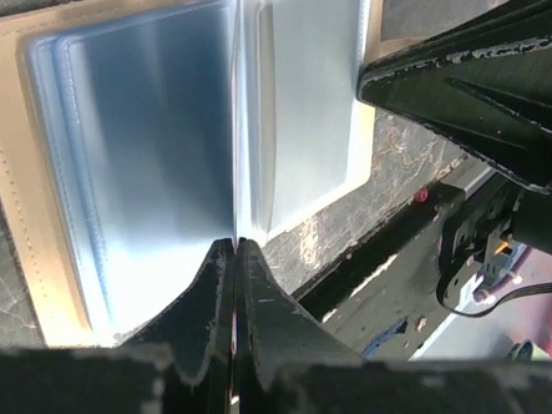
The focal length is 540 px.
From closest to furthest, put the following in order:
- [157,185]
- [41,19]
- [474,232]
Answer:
[41,19]
[157,185]
[474,232]

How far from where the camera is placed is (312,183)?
0.745 feet

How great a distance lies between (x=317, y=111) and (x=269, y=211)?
0.04 meters

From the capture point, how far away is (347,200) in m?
0.26

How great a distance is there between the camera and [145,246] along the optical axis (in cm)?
17.2

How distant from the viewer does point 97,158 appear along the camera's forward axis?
147mm

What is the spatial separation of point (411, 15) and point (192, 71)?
0.415ft

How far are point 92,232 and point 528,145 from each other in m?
0.16

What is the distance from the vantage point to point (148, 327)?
89 millimetres

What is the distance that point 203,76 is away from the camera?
6.41 inches

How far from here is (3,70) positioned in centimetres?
12.0

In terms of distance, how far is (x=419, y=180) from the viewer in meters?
0.31

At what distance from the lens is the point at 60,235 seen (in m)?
0.15

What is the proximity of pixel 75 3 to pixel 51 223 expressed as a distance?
2.34 inches

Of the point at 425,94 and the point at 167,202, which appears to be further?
the point at 425,94

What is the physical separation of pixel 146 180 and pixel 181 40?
4.3 centimetres

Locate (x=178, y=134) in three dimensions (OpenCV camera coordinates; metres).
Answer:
(-0.030, -0.023, 0.164)

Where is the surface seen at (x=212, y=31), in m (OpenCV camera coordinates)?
(-0.019, -0.052, 0.159)

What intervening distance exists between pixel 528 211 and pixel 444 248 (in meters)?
0.08

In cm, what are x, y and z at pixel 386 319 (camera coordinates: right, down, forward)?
(6.8, 7.0, 34.5)

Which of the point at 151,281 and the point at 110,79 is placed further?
the point at 151,281

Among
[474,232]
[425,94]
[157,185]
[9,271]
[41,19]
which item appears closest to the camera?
[41,19]

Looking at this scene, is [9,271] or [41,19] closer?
[41,19]
